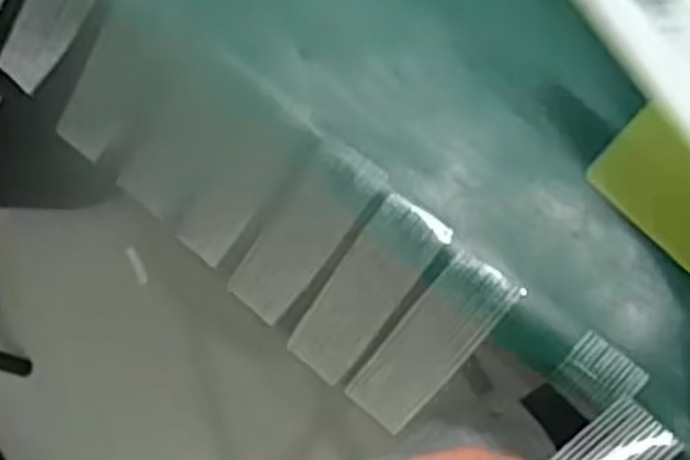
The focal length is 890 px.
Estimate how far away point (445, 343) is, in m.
0.236
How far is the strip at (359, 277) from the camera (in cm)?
24.5
